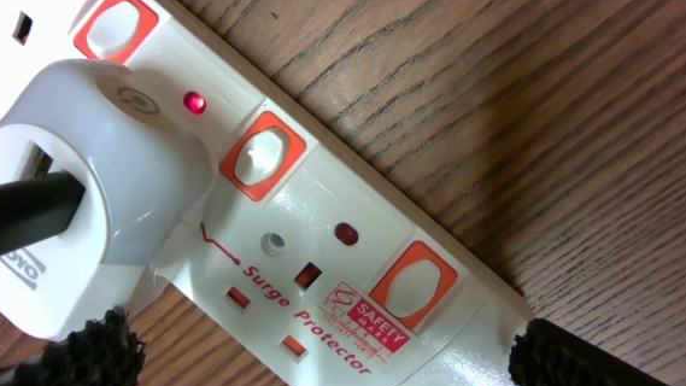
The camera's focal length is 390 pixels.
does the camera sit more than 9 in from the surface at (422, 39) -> no
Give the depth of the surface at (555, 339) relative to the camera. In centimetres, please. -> ~8.4 cm
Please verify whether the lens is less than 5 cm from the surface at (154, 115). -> no
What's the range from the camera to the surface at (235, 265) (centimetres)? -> ~11.3 cm
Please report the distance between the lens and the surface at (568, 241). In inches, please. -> ~4.6 in
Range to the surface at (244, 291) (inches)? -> ~4.5 in
